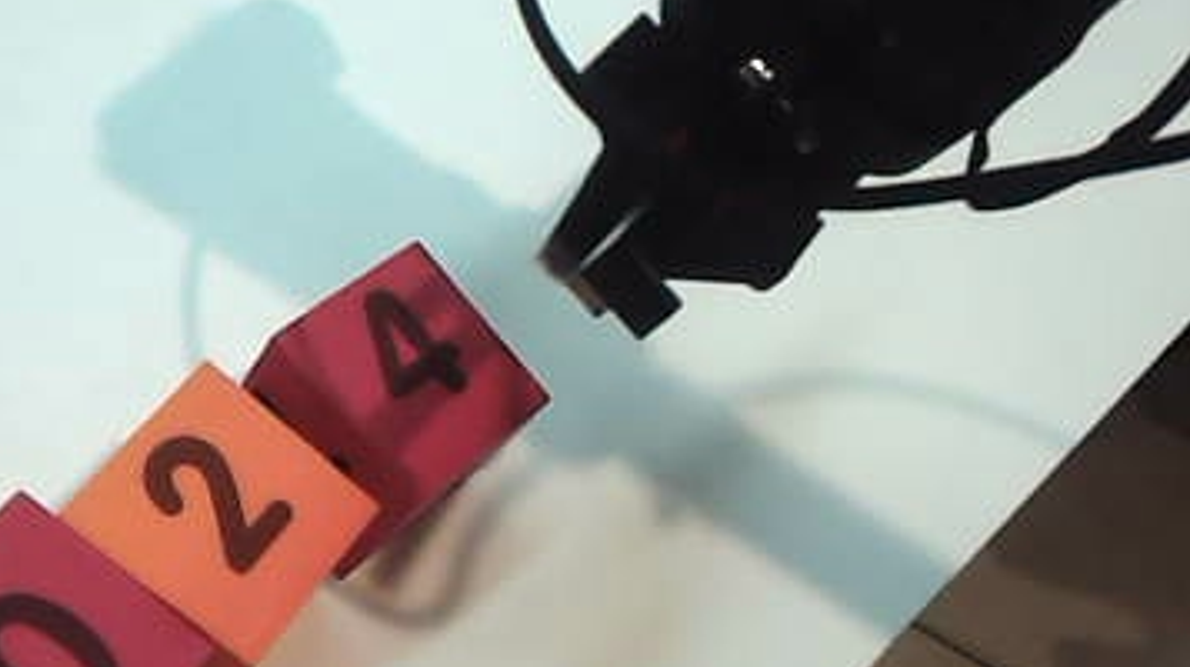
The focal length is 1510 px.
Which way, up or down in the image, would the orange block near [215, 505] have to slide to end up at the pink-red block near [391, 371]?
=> up
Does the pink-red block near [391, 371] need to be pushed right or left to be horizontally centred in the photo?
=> right
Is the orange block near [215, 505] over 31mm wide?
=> Yes
